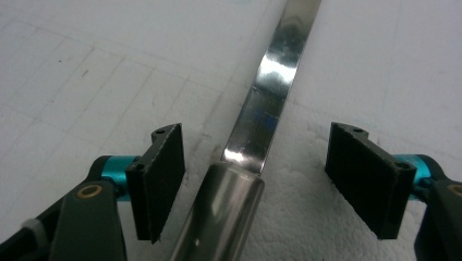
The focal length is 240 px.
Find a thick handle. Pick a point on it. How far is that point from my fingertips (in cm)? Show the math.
Where the fingertips would meet: pixel (249, 148), depth ≈ 11.2 cm
Thick handle: pixel (217, 225), depth ≈ 7.8 cm
Ahead = object depth - fingertip depth = 7.8 - 11.2 = -3.4 cm
Right of the fingertips ≈ -1.3 cm
Down from the fingertips ≈ 2.3 cm
Straight-line distance = sqrt(ahead^2 + right^2 + down^2) = sqrt((-3.4)^2 + (-1.3)^2 + 2.3^2) = 4.3 cm
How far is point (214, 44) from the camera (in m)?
0.127
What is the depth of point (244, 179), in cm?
8.4
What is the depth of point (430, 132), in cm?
10.3
